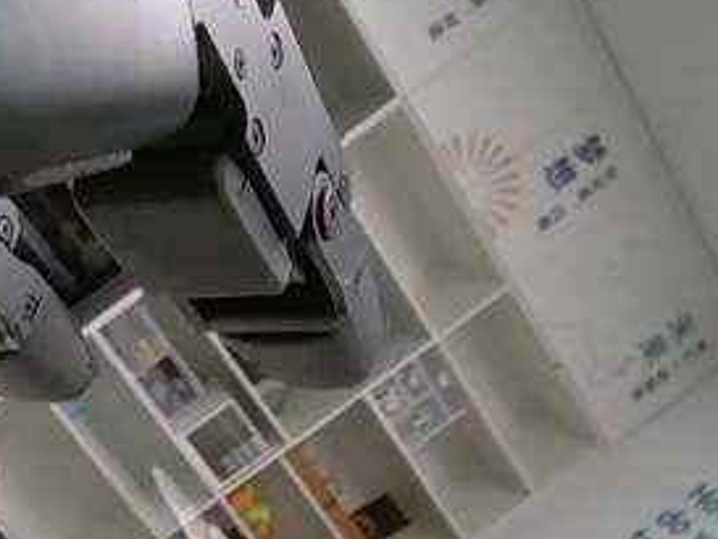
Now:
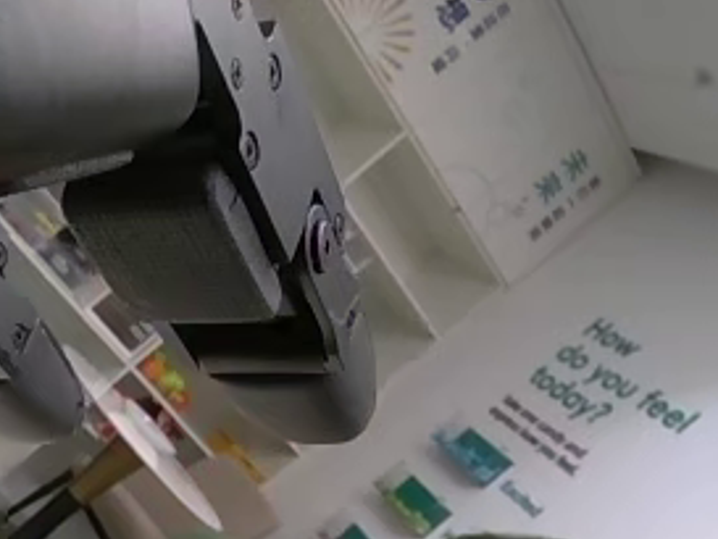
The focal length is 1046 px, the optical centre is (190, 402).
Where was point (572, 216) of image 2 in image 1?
[677, 379]
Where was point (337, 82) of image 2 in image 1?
[442, 234]
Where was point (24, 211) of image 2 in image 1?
[128, 334]
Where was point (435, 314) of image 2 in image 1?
[531, 469]
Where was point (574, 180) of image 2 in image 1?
[680, 343]
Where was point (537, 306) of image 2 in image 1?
[638, 466]
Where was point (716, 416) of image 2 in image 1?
out of view
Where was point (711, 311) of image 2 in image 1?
out of view
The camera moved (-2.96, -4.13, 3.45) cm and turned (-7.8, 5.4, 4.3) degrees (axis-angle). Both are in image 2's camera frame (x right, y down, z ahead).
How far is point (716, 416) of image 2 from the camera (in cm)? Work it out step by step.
Same point in image 1: out of view, so can't triangulate
Depth by eye ≈ 317.0 cm
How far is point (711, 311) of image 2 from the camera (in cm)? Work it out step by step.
Same point in image 1: out of view, so can't triangulate
Depth by eye ≈ 343.5 cm
